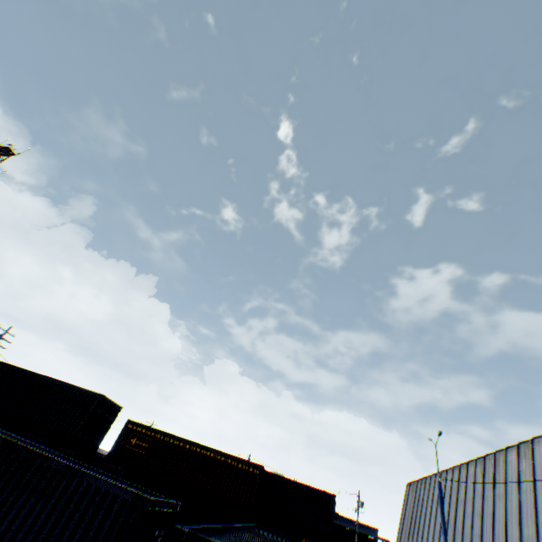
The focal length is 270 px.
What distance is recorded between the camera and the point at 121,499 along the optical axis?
23.9 feet

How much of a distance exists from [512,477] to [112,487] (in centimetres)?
2333

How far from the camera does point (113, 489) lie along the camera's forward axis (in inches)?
292

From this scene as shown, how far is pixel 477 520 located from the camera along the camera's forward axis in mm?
19250

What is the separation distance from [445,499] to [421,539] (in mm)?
5730

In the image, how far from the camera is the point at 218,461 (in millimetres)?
20781

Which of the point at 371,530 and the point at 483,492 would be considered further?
the point at 371,530

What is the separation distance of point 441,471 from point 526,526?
14239 mm

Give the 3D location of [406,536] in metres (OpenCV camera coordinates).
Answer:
(15.08, 29.45, 30.06)

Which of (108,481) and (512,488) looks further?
(512,488)

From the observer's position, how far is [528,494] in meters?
15.6

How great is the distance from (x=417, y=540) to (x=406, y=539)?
3.98 meters

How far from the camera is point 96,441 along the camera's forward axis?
17016mm

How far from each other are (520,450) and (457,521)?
9.32 m

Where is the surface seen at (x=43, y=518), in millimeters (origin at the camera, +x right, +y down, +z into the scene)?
(-5965, 6498, 7109)

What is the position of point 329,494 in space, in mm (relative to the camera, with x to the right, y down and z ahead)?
(4547, 17306, 20938)

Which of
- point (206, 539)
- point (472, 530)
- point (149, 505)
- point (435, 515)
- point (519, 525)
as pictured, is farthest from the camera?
point (435, 515)

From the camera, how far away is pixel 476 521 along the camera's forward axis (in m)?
19.3

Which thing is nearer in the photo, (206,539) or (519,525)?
(206,539)

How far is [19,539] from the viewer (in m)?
6.86

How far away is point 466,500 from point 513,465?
6.69 metres

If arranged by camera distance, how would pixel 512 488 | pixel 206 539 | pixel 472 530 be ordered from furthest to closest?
pixel 472 530, pixel 512 488, pixel 206 539

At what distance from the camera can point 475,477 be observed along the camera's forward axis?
21.3 metres
